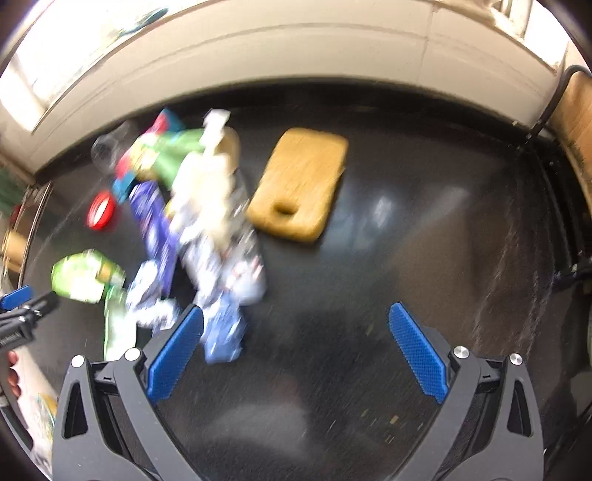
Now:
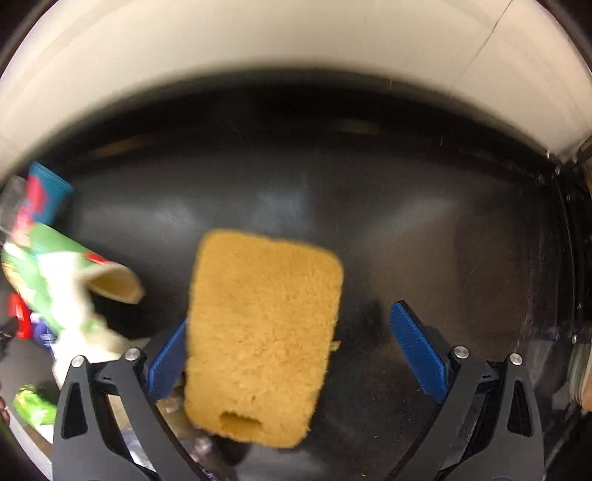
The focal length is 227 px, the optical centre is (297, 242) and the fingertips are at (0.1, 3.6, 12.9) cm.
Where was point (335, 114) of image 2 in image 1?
[351, 101]
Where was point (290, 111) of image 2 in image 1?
[327, 99]
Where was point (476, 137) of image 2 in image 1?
[443, 112]
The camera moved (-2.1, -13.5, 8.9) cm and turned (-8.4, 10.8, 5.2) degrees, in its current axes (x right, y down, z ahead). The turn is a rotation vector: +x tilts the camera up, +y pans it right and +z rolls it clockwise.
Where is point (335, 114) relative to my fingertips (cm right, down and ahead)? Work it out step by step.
Match in image 1: (351, 101)
Lens distortion: too large to triangulate
Estimated depth ~ 13.8 cm
Right of the camera ~ 2.7 cm
Down from the camera ~ -8.9 cm
From the fingertips = (right, down, depth) - fingertips = (2.7, -8.9, 13.8) - (0.1, 3.6, 12.9) = (2.6, -12.5, 0.9) cm
Would closing now pinch that exact spot? no
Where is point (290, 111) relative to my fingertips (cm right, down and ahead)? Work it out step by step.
Match in image 1: (327, 99)
Lens distortion: too large to triangulate
Estimated depth ~ 13.5 cm
Right of the camera ~ -0.5 cm
Down from the camera ~ -8.9 cm
From the fingertips = (right, down, depth) - fingertips = (-0.5, -8.9, 13.5) - (0.1, 3.6, 12.9) = (-0.6, -12.5, 0.6) cm
Would closing now pinch that exact spot? no
